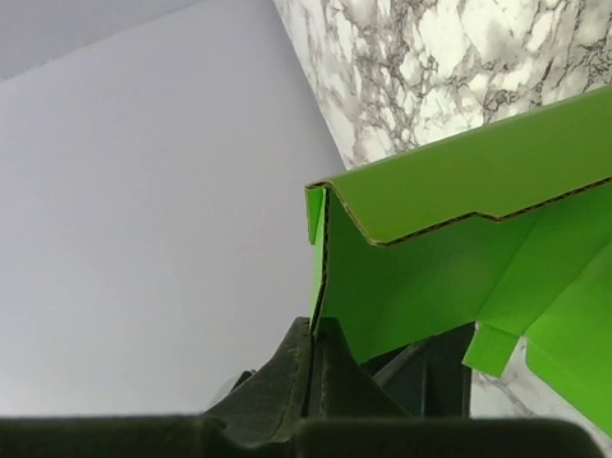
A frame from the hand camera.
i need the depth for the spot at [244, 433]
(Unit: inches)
2.7
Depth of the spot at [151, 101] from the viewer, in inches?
31.0
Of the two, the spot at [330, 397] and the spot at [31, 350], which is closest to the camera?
spot at [330, 397]
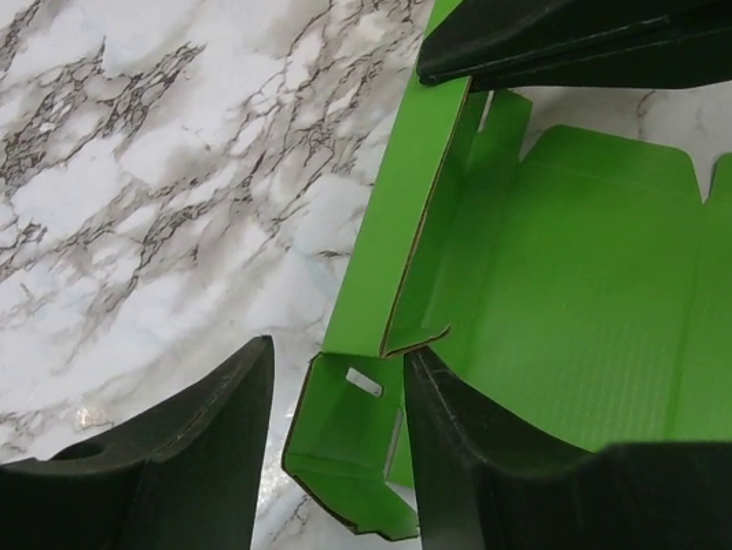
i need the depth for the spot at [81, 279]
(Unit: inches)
9.9
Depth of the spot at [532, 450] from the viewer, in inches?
2.9
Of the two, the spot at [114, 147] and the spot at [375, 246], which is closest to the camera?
spot at [375, 246]
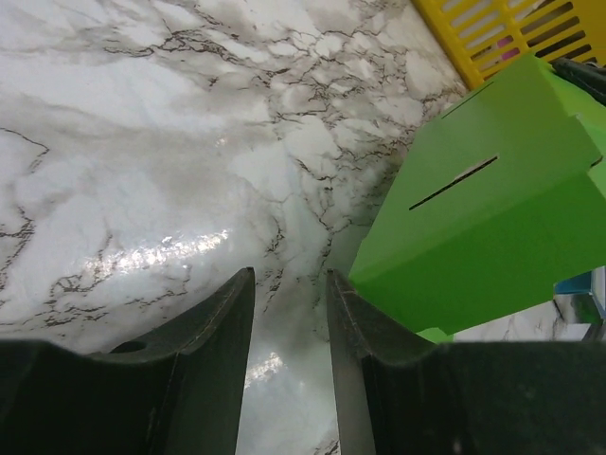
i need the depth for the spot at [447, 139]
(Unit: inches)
7.2
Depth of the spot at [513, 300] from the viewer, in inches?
4.4
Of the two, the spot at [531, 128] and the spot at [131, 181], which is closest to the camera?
spot at [531, 128]
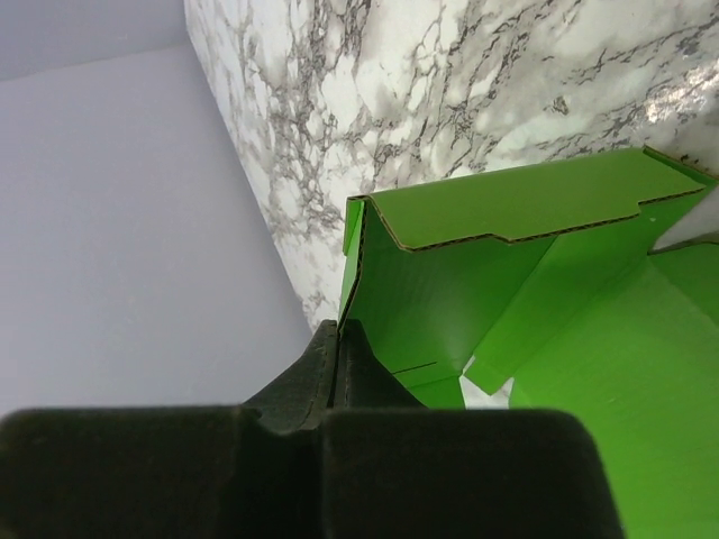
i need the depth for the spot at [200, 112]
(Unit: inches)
29.3
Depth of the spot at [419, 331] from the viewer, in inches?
7.1
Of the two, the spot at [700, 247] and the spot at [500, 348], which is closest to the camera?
spot at [700, 247]
